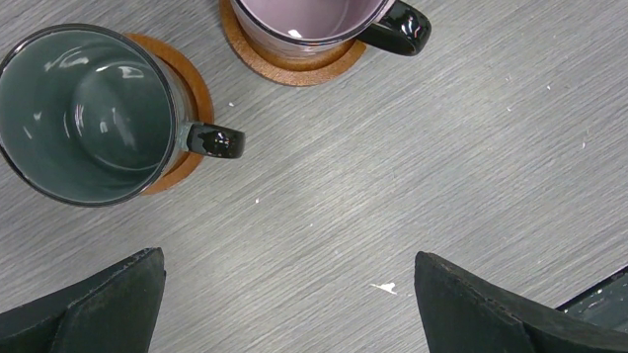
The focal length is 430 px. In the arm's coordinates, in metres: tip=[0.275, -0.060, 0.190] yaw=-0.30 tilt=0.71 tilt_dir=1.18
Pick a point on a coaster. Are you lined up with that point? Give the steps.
Coaster: at (317, 70)
Going straight down, the gripper lands at: (274, 190)
Offset right in the picture ≈ 0.030 m
Offset up in the picture ≈ 0.085 m
Picture right, in the arm's axes = (cos(yaw), sin(yaw)) = (cos(-0.30), sin(-0.30)) = (0.955, -0.296)
Picture up, in the arm's axes = (-sin(yaw), cos(yaw)) = (0.296, 0.955)
Move = offset right × picture right + offset up × picture up = 0.030 × (0.955, -0.296) + 0.085 × (0.296, 0.955) = (0.054, 0.072) m
Target = tip + move = (0.275, -0.060) + (0.054, 0.072) = (0.329, 0.012) m
Distance to move = √(0.054² + 0.072²) = 0.090 m
Lined up (within 0.02 m)? 0.090 ≥ 0.02, so no
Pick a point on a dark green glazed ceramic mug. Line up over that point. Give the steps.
Dark green glazed ceramic mug: at (96, 129)
Going straight down, the gripper lands at: (274, 190)
Offset right in the picture ≈ -0.121 m
Offset up in the picture ≈ 0.045 m
Picture right, in the arm's axes = (cos(yaw), sin(yaw)) = (cos(-0.30), sin(-0.30)) = (0.955, -0.296)
Picture up, in the arm's axes = (-sin(yaw), cos(yaw)) = (0.296, 0.955)
Move = offset right × picture right + offset up × picture up = -0.121 × (0.955, -0.296) + 0.045 × (0.296, 0.955) = (-0.102, 0.079) m
Target = tip + move = (0.275, -0.060) + (-0.102, 0.079) = (0.173, 0.019) m
Distance to move = √((-0.102)² + 0.079²) = 0.129 m
Lined up before the move (within 0.02 m)? 0.129 ≥ 0.02, so no
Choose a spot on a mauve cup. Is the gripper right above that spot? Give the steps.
Mauve cup: at (308, 8)
Going straight down, the gripper lands at: (274, 190)
Offset right in the picture ≈ 0.024 m
Offset up in the picture ≈ 0.126 m
Picture right, in the arm's axes = (cos(yaw), sin(yaw)) = (cos(-0.30), sin(-0.30)) = (0.955, -0.296)
Picture up, in the arm's axes = (-sin(yaw), cos(yaw)) = (0.296, 0.955)
Move = offset right × picture right + offset up × picture up = 0.024 × (0.955, -0.296) + 0.126 × (0.296, 0.955) = (0.060, 0.113) m
Target = tip + move = (0.275, -0.060) + (0.060, 0.113) = (0.335, 0.053) m
Distance to move = √(0.060² + 0.113²) = 0.128 m
Lined up (within 0.02 m)? 0.128 ≥ 0.02, so no
